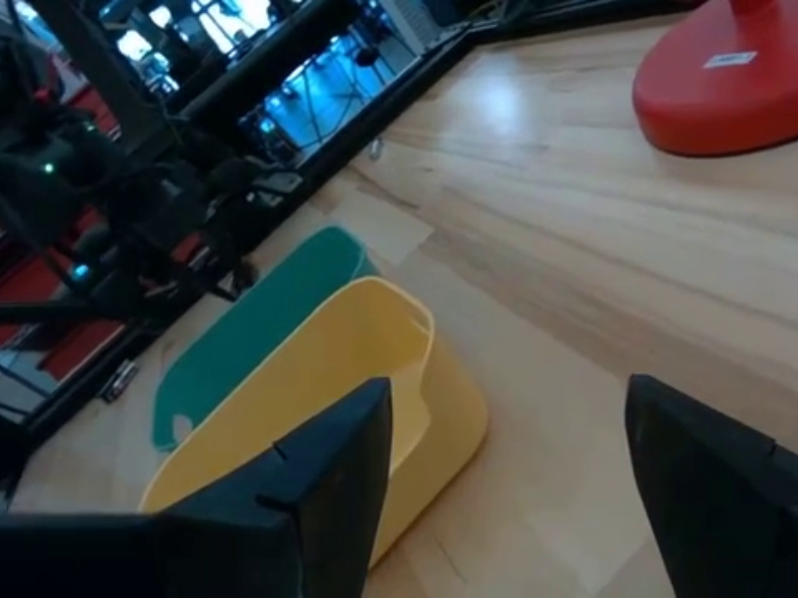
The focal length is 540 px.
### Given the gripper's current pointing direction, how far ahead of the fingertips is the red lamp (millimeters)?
Approx. 181 millimeters

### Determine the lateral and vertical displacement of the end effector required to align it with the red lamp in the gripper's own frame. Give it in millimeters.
138 millimeters right; 71 millimeters up

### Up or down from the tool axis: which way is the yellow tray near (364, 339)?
Down

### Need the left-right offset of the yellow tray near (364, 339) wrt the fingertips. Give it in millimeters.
56 millimeters left

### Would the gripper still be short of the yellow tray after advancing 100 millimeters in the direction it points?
Yes

